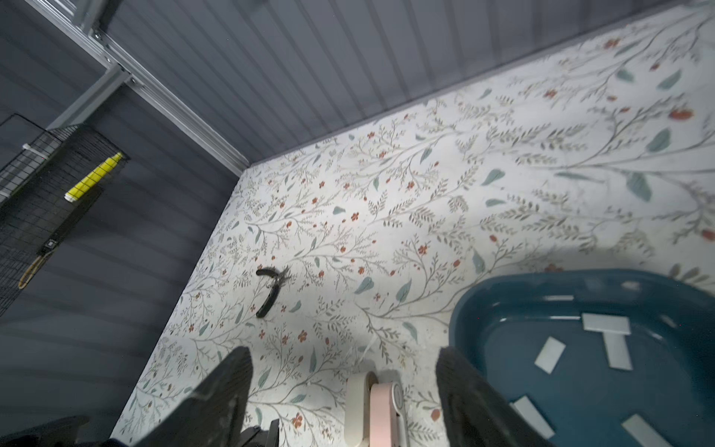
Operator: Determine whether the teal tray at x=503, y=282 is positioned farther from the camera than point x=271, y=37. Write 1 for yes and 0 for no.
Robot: 0
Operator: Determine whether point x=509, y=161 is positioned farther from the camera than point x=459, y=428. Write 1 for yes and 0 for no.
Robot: 1
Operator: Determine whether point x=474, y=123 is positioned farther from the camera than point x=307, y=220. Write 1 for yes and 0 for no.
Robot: 0
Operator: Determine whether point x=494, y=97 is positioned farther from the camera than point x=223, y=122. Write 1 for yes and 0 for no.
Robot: 0
